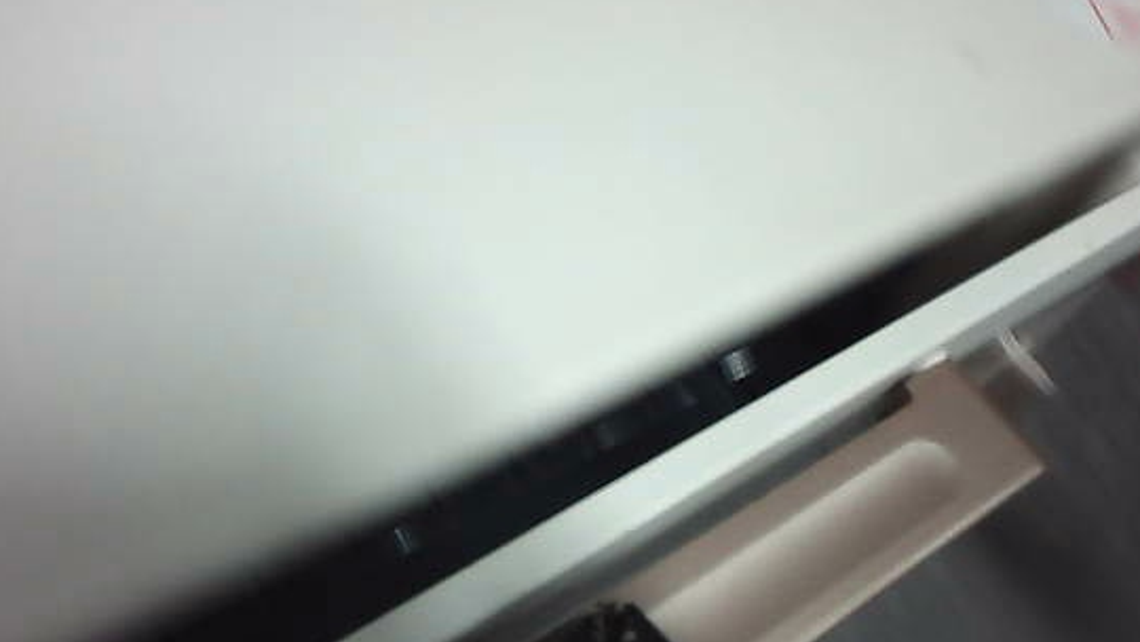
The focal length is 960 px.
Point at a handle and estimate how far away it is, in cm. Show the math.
Position in the image: (746, 577)
Opposite edges: (795, 477), (877, 590)
Apparent span = √((877 - 795)² + (590 - 477)²) = 140 px
Actual span ≈ 2.0 cm
Depth = focal length · actual span / apparent span = 960 · 2.0 / 140 = 13.7 cm
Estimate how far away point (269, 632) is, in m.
0.123
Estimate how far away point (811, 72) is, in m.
0.175
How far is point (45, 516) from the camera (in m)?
0.116
